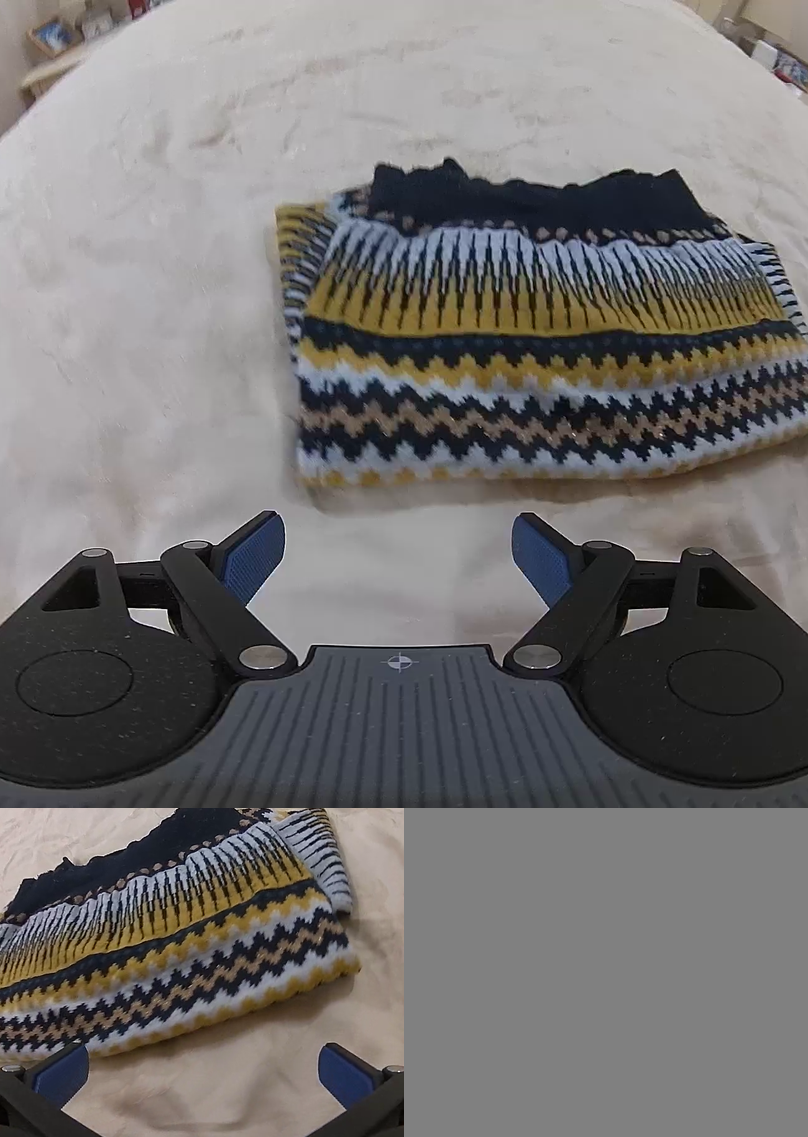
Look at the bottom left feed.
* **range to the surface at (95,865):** 410 mm
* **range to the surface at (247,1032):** 250 mm
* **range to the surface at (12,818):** 628 mm
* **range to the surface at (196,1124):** 228 mm
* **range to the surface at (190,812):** 386 mm
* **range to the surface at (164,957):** 289 mm
